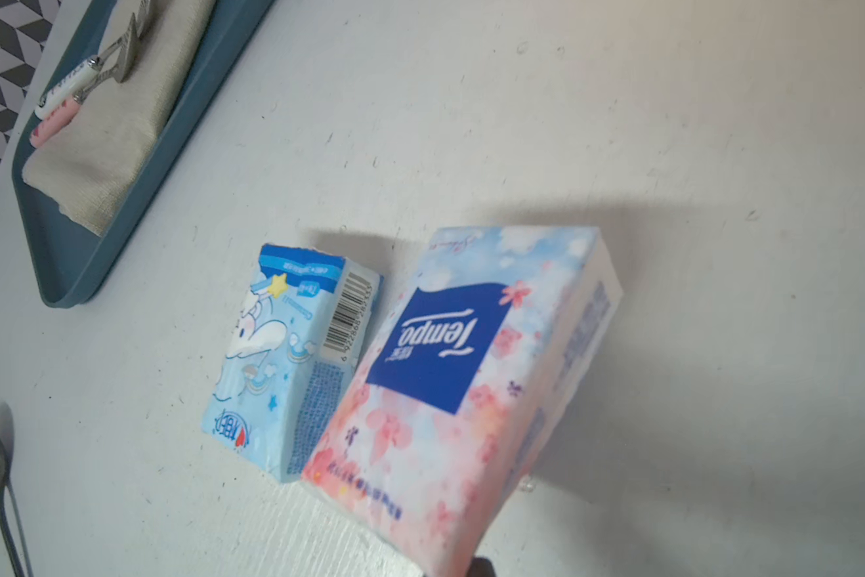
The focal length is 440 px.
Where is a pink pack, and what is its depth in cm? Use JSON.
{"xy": [457, 383], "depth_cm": 8.6}
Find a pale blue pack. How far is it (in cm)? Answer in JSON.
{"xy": [291, 358], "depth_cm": 14.6}
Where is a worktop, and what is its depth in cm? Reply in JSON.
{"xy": [721, 187], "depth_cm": 11.9}
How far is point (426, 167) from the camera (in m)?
0.17
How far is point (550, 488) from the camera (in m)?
0.13
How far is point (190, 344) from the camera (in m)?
0.22
